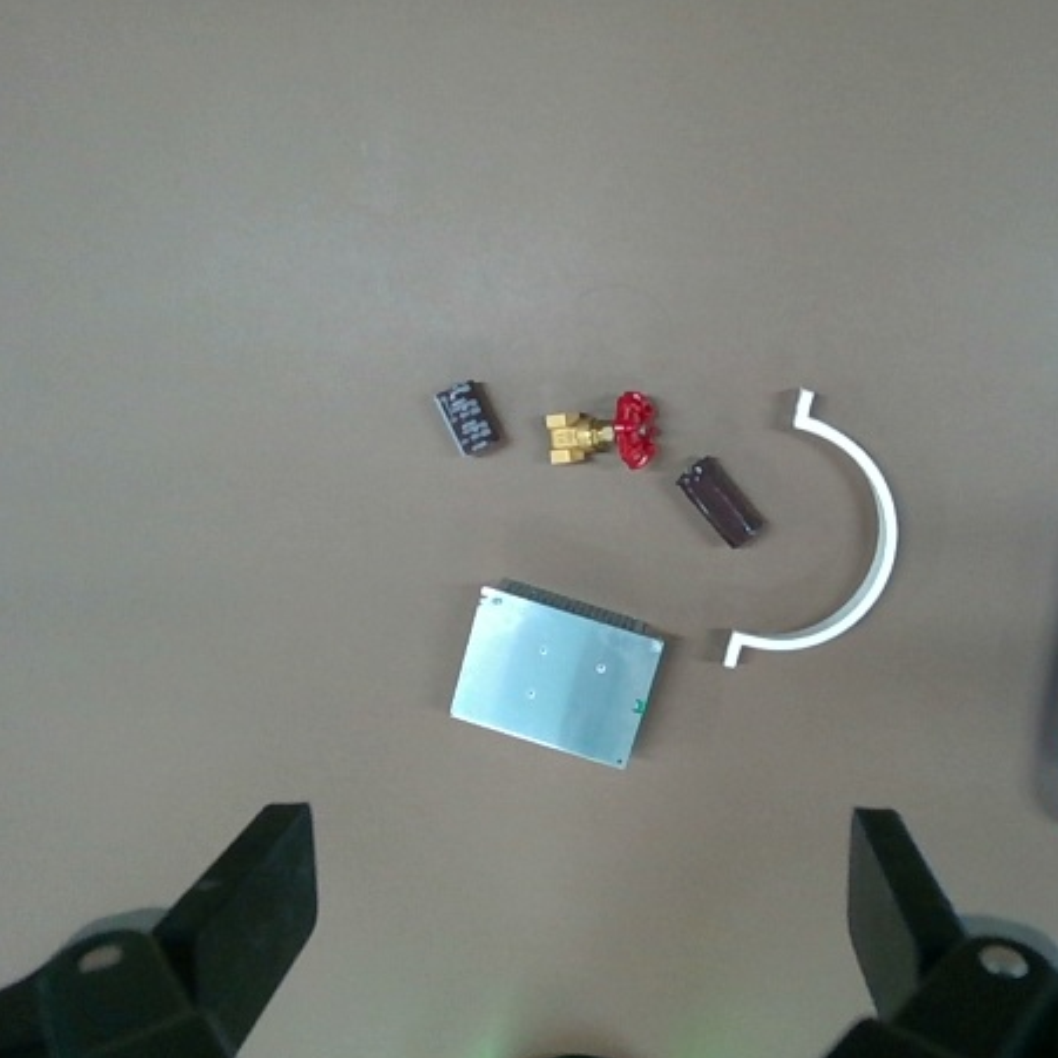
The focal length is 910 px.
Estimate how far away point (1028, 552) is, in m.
0.631
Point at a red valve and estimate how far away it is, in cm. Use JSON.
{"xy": [634, 423], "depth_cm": 60.0}
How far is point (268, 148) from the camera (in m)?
0.629
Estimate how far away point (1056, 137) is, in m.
0.591
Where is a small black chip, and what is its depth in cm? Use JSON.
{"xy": [460, 404], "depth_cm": 62.5}
